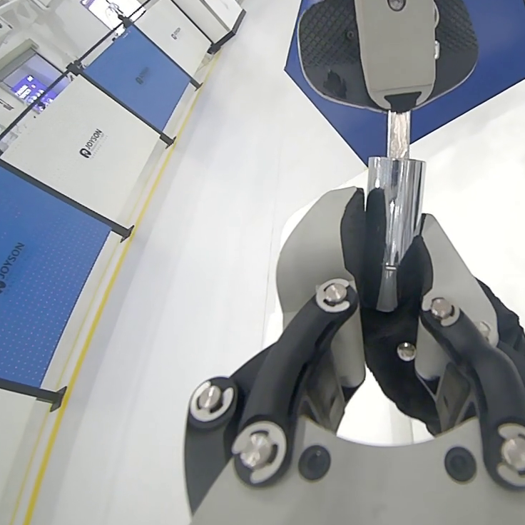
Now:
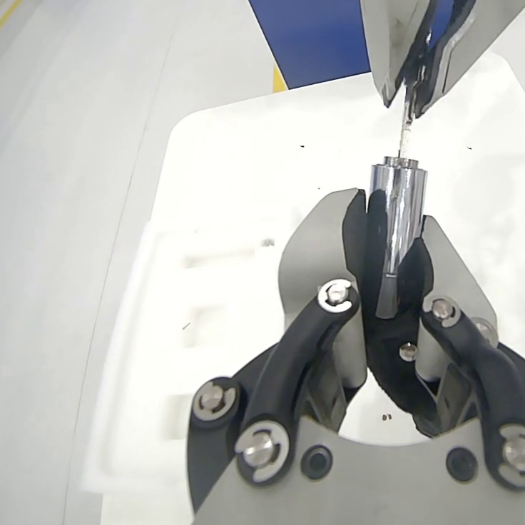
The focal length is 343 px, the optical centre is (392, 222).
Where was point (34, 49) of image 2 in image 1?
[186, 189]
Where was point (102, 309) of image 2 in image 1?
hidden
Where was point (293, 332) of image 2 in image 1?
on the gripper
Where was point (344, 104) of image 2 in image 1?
hidden
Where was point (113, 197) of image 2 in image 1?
[256, 293]
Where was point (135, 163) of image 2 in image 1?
[269, 261]
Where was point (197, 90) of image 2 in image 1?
[305, 188]
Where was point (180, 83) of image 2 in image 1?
[292, 186]
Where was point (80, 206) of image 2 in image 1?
[234, 305]
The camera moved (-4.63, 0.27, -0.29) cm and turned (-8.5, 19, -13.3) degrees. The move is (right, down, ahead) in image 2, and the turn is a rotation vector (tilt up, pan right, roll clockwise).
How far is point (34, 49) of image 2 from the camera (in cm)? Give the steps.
Same point in image 1: (186, 189)
Lens distortion: too large to triangulate
Depth by eye ≈ 211.2 cm
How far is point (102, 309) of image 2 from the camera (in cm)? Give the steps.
Same point in image 1: hidden, so can't triangulate
Depth by eye ≈ 110.8 cm
